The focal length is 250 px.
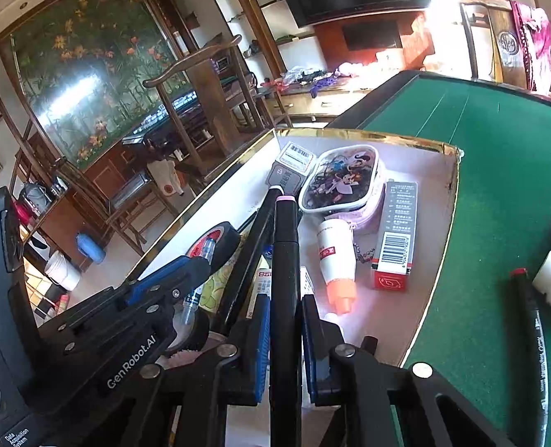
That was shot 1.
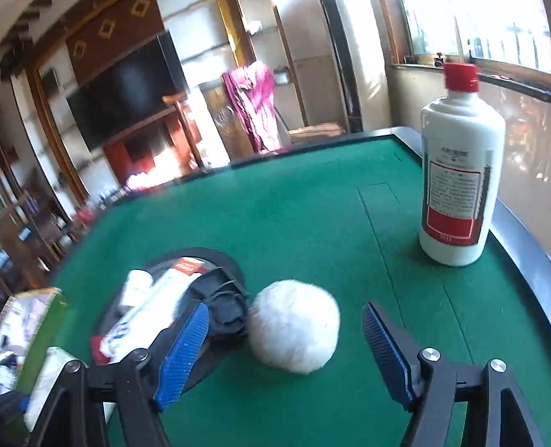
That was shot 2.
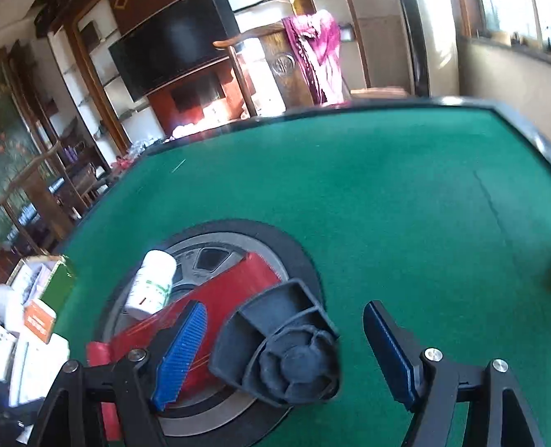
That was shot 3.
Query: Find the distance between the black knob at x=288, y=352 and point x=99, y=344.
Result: 16.4 cm.
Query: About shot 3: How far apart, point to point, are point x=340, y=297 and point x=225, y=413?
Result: 10.7 cm.
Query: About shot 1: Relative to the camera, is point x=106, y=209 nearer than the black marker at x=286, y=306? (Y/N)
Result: N.
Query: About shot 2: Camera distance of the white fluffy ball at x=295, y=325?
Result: 14.9 cm.
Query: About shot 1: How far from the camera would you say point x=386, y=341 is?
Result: 14.0 cm.
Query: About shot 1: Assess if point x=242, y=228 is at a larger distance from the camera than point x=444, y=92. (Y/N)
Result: N.
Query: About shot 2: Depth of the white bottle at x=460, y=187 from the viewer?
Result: 16.4 cm.
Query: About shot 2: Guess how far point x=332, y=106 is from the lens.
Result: 184.9 cm.
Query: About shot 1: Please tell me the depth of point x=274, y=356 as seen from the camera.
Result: 9.9 cm.
